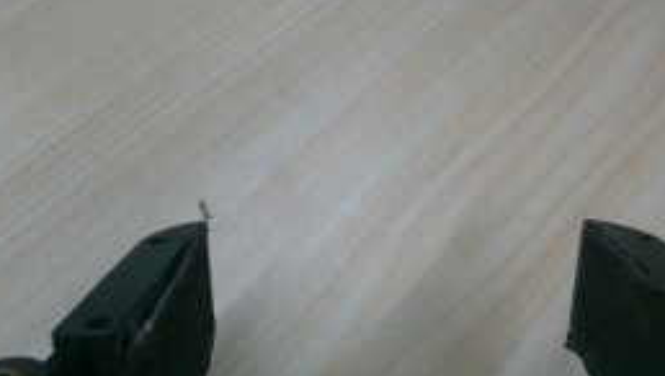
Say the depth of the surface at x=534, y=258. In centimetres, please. 12.9 centimetres.
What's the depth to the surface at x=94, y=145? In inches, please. 5.3 inches.
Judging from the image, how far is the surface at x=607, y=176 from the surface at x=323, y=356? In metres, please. 0.085 metres.
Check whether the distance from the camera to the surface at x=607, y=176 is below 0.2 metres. Yes.
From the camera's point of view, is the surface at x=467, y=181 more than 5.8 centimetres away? Yes.
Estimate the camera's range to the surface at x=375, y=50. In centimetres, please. 15.3 centimetres.
